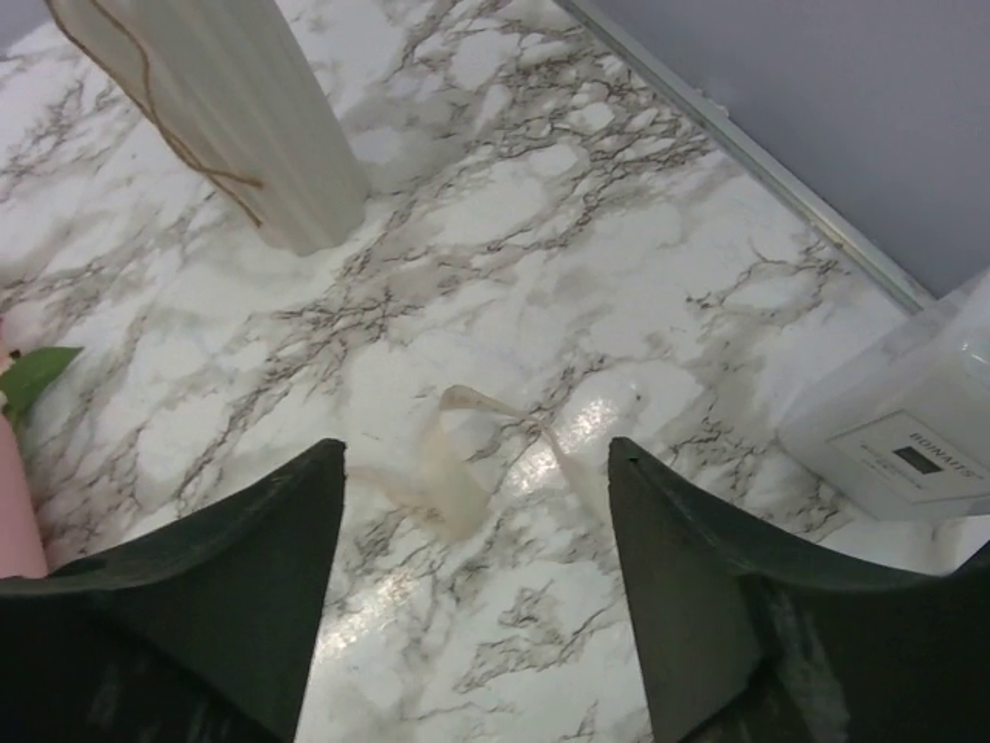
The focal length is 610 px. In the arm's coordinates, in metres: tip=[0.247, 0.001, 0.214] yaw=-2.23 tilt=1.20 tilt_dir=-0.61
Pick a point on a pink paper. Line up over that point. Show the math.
Pink paper: pixel (22, 553)
Spot straight below the gripper: (533, 523)
Gap right in the image: about -0.268 m
Gap up in the image: about -0.014 m
Image right, in the arm's axes = (cos(yaw), sin(yaw)) = (cos(-2.23), sin(-2.23)) = (-0.612, -0.790)
Image up, in the arm's axes = (-sin(yaw), cos(yaw)) = (0.790, -0.612)
Move = gap right * image right + gap up * image up = -0.268 * (-0.612, -0.790) + (-0.014) * (0.790, -0.612) = (0.153, 0.220) m
Goal = tip + move = (0.247, 0.001) + (0.153, 0.220) = (0.400, 0.221) m
Distance to move = sqrt(0.153^2 + 0.220^2) = 0.268 m
Lined up already (within 0.02 m)? 0.268 >= 0.02, so no
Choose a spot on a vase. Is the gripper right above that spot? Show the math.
Vase: pixel (218, 73)
Spot straight below the gripper: (533, 523)
Gap right in the image: about -0.117 m
Gap up in the image: about 0.176 m
Image right, in the arm's axes = (cos(yaw), sin(yaw)) = (cos(-2.23), sin(-2.23)) = (-0.612, -0.790)
Image up, in the arm's axes = (-sin(yaw), cos(yaw)) = (0.790, -0.612)
Move = gap right * image right + gap up * image up = -0.117 * (-0.612, -0.790) + 0.176 * (0.790, -0.612) = (0.211, -0.015) m
Goal = tip + move = (0.247, 0.001) + (0.211, -0.015) = (0.458, -0.014) m
Distance to move = sqrt(0.211^2 + (-0.015)^2) = 0.212 m
Lined up (within 0.02 m)? 0.212 >= 0.02, so no
